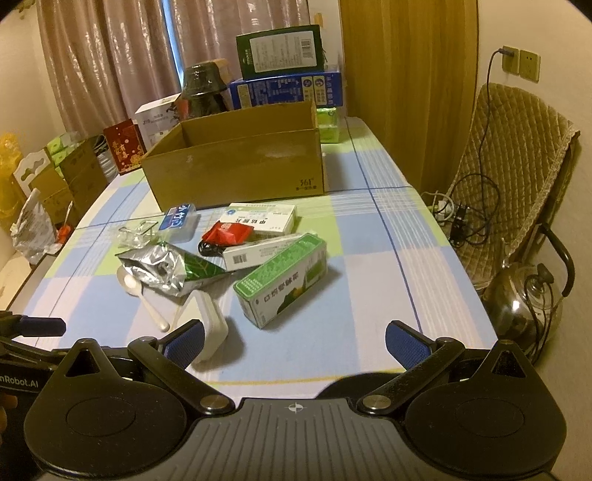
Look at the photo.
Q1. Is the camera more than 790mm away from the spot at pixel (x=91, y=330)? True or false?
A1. False

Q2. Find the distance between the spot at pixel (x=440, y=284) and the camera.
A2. Around 327mm

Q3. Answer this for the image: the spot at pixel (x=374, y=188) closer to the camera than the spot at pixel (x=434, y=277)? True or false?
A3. False

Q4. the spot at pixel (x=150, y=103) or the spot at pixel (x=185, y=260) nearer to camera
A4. The spot at pixel (x=185, y=260)

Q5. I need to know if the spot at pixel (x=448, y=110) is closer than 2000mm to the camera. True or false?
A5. True

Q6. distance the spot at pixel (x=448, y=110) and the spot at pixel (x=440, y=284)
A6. Around 834mm

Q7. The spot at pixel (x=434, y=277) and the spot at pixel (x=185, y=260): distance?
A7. Around 333mm

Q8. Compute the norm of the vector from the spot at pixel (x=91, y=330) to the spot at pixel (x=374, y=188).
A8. Around 551mm

